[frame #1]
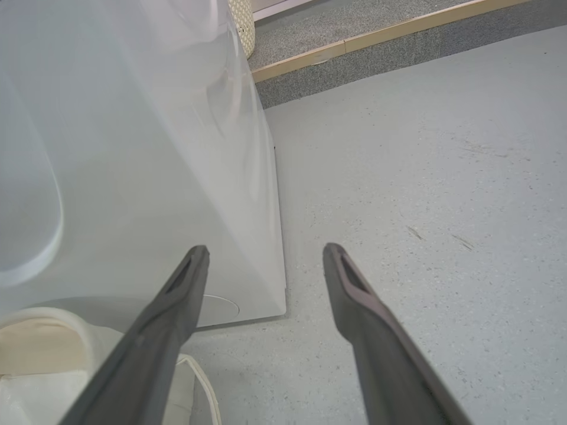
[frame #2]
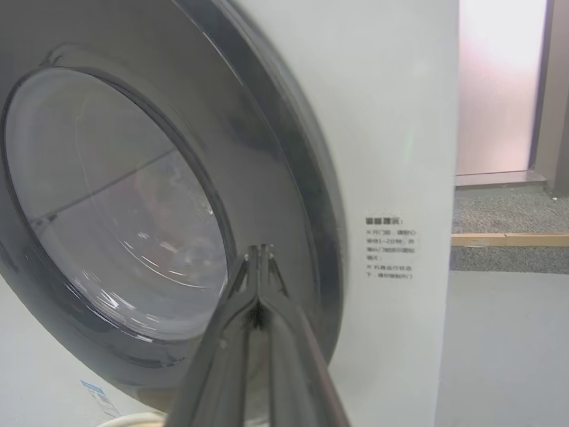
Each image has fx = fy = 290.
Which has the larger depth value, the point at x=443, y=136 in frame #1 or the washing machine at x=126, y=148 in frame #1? point at x=443, y=136 in frame #1
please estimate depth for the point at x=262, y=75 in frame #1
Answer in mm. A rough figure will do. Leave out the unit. 789
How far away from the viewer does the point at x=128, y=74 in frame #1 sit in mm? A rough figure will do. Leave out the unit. 158
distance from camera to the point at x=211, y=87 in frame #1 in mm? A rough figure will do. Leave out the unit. 307
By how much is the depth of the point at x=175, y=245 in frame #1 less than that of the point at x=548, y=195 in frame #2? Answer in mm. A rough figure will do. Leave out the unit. 651
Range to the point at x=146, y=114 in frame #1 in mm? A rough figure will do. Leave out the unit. 173
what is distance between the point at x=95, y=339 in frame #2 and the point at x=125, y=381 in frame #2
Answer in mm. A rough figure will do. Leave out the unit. 67
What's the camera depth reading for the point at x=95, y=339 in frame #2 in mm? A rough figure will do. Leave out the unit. 362
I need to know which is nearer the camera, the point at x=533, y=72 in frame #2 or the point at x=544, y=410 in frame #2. point at x=544, y=410 in frame #2
